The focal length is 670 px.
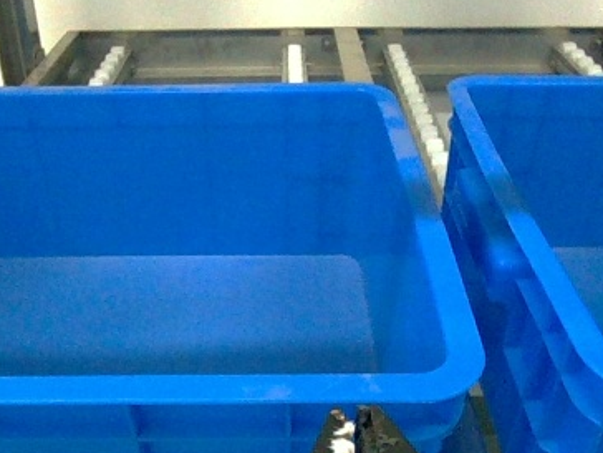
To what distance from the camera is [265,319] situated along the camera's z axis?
0.54 m

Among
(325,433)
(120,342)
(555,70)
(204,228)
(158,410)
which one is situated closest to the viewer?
(325,433)

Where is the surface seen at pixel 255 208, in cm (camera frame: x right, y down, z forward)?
(-3.9, -1.4, 57.3)

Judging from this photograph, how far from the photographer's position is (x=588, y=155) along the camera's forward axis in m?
0.55

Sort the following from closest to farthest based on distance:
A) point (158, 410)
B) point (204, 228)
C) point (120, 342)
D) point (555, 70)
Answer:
point (158, 410) < point (120, 342) < point (204, 228) < point (555, 70)

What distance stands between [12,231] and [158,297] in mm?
145

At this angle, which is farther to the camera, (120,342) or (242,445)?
(120,342)

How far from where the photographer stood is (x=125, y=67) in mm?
1083

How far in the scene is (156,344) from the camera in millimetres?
514

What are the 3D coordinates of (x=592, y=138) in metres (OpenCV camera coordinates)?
(0.232, -0.069, 0.544)

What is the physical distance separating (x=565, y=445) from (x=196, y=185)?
0.36 metres

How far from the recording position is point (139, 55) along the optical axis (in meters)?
1.13

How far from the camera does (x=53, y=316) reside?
539 mm

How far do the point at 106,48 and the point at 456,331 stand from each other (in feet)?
3.18

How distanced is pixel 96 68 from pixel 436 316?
95.0 cm

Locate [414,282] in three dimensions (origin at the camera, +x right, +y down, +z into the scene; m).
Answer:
(0.061, 0.031, 0.359)

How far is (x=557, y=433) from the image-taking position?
0.32 metres

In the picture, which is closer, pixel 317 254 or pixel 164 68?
pixel 317 254

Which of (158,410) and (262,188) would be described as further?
(262,188)

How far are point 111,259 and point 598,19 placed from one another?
3.066 feet

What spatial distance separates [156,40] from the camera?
1.12 m

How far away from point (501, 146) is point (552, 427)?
27.9 centimetres

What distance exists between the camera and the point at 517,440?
1.178 ft
